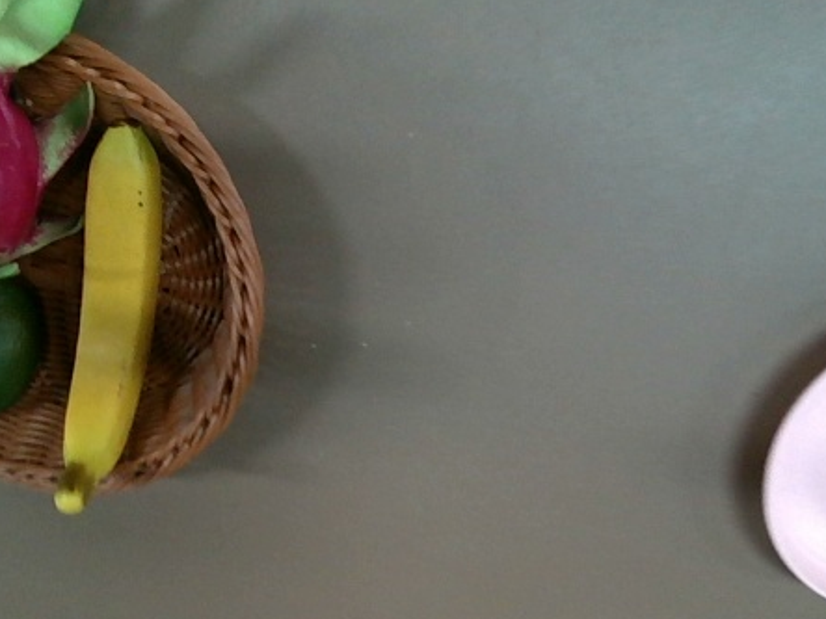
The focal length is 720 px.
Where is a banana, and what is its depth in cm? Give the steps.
Location: (123, 209)
Edges: (96, 486), (134, 128)
Size in the image = sqrt((134 - 96)^2 + (486 - 128)^2) = 360 px
Actual size: about 18.7 cm
Depth = focal length * actual size / size in the image = 720 * 18.7 / 360 = 37.4 cm
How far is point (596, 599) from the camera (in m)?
0.480
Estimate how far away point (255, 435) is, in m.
0.459
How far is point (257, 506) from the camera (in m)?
0.478
